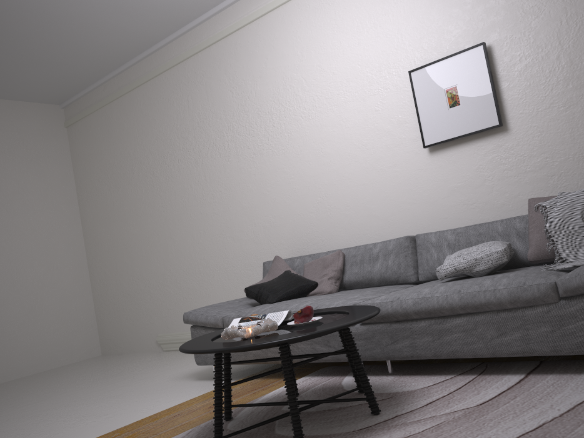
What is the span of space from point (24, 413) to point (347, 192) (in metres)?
2.91

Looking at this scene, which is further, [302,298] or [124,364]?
[124,364]

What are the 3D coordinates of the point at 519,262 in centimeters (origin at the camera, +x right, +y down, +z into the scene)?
(135, 26, 323)

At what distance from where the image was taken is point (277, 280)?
408 centimetres

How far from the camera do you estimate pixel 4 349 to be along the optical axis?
6196 mm

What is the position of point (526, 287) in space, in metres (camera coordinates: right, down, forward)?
(1.07, 0.31, 2.48)

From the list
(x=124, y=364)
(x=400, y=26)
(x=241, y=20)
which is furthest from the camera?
(x=124, y=364)

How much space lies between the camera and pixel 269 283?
4035mm

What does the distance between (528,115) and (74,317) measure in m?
5.65

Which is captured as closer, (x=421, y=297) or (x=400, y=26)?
(x=421, y=297)

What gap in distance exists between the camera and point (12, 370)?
6224 mm

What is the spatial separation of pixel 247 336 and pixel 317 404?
0.57 meters

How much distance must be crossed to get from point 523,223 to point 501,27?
134cm

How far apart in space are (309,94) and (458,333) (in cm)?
262

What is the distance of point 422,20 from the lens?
13.0ft

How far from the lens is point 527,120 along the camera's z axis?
3.53 metres

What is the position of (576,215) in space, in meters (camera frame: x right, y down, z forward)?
(1.52, -0.02, 2.91)

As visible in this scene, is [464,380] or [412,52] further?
[412,52]

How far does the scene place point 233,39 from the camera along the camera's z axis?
5.19 meters

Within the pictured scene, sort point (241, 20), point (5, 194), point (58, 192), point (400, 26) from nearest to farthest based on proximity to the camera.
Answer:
point (400, 26)
point (241, 20)
point (5, 194)
point (58, 192)

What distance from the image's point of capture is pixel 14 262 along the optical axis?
6442 millimetres

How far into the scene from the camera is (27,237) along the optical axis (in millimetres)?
6597

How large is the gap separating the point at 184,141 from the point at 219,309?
91.4 inches
